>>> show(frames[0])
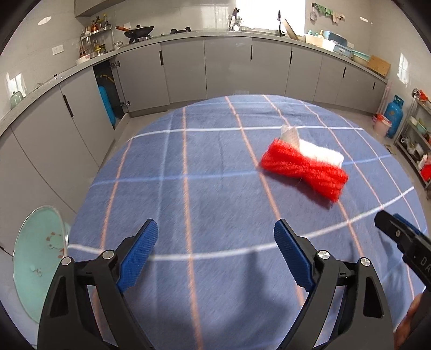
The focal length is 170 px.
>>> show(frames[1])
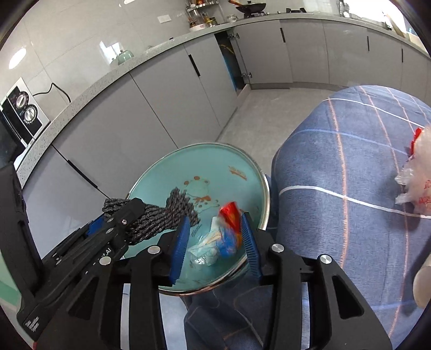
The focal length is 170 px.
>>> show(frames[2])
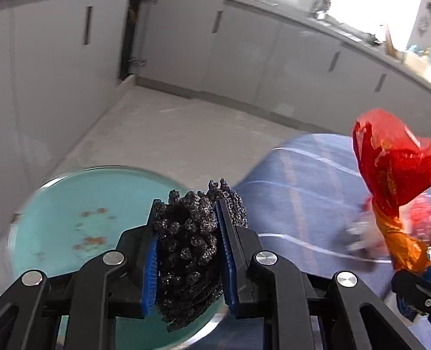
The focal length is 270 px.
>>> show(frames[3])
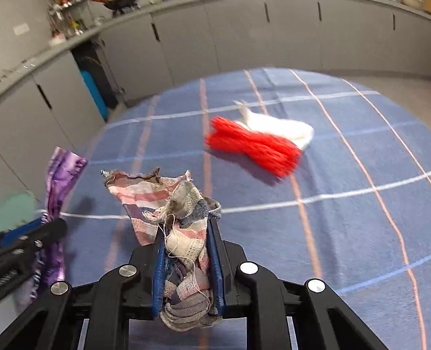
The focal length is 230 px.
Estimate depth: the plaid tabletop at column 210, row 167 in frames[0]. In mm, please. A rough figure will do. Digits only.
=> 203
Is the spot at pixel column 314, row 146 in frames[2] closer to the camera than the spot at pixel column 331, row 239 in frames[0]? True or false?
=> False
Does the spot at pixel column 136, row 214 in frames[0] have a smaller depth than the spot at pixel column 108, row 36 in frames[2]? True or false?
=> True
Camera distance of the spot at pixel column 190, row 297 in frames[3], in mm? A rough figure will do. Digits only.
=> 88
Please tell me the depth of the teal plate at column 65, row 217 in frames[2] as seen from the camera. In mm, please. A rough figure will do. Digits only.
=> 295
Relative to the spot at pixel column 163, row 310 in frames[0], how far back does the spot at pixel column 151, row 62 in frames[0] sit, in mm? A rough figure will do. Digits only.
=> 1052
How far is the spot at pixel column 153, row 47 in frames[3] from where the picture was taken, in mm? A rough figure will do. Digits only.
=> 1423
